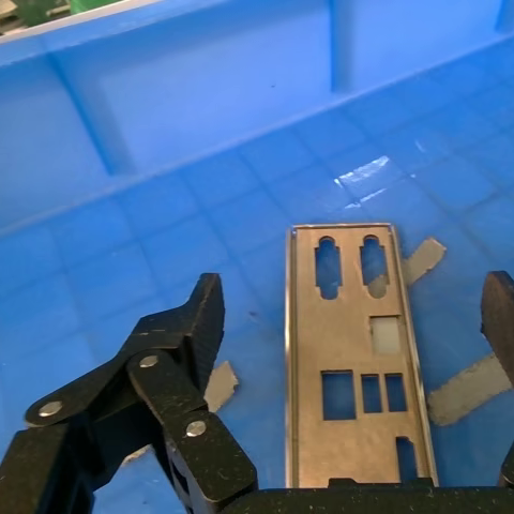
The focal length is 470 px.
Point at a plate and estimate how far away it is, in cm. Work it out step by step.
Position in the image: (352, 322)
Opposite edges: (285, 357), (416, 351)
Apparent size = sqrt((416 - 285)^2 + (357 - 351)^2) = 131 px
Physical size: about 6.2 cm
Depth = focal length * physical size / apparent size = 470 * 6.2 / 131 = 22.2 cm
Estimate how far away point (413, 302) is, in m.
0.24
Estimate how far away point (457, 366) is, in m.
0.22
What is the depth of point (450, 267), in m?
0.26
